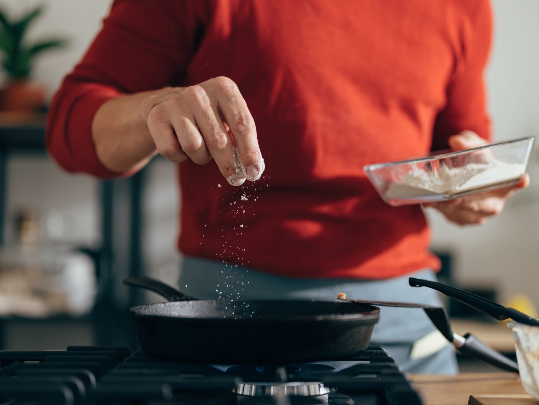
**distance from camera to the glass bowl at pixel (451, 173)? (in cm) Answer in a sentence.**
Measured from the camera, the glass bowl at pixel (451, 173) is 112.0 cm away.

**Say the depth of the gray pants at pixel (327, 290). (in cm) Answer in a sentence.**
The gray pants at pixel (327, 290) is at a depth of 120.0 cm.

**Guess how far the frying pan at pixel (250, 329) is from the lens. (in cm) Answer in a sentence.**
The frying pan at pixel (250, 329) lies at roughly 84.5 cm from the camera.

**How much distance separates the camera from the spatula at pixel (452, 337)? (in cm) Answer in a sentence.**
In camera coordinates, the spatula at pixel (452, 337) has a depth of 99.5 cm.

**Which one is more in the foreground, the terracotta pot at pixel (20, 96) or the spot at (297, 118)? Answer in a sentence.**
The terracotta pot at pixel (20, 96) and the spot at (297, 118) differ in depth, and the closer of them is the spot at (297, 118).

